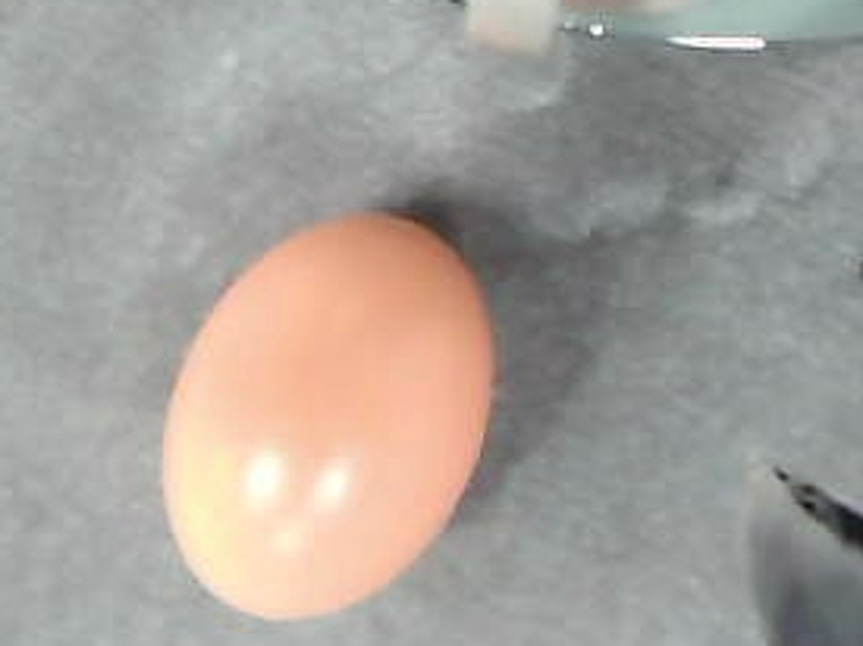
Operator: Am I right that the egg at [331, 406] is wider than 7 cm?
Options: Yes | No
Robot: No
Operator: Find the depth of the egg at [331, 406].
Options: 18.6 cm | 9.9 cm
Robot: 18.6 cm
